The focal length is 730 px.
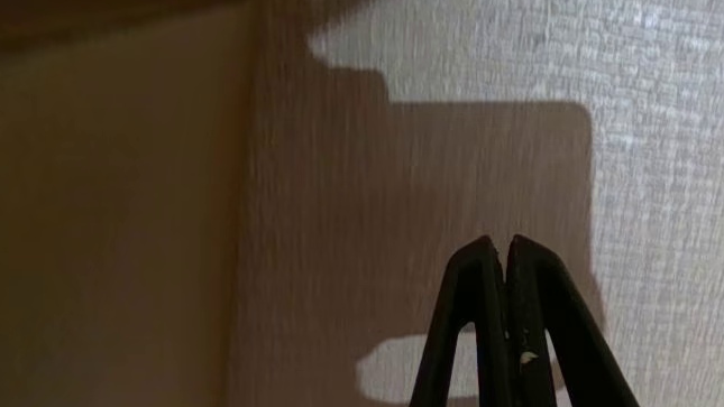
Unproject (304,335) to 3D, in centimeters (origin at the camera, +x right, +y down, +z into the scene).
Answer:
(-1.4, 3.3, 17.7)

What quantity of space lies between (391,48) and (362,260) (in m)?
0.048

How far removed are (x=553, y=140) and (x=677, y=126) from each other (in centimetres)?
2.7

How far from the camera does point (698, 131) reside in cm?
15.2

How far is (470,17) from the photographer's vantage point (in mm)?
151

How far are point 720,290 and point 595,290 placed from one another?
30 millimetres

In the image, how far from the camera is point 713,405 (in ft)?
0.562

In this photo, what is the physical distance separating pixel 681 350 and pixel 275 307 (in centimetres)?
10.0

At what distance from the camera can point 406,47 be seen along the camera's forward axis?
15.4cm

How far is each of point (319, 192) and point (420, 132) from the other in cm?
2.6

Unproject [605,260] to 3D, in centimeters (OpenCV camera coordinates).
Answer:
(5.7, 1.3, 16.3)

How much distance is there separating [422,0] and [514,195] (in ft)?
0.150

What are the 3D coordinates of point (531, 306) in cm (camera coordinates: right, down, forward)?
(2.8, 1.7, 11.6)

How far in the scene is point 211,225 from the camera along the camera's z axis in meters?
0.150

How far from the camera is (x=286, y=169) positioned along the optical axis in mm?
165

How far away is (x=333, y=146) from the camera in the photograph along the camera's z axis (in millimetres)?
162

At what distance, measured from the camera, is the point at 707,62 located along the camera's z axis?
14.8 cm

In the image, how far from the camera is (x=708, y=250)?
0.159 m
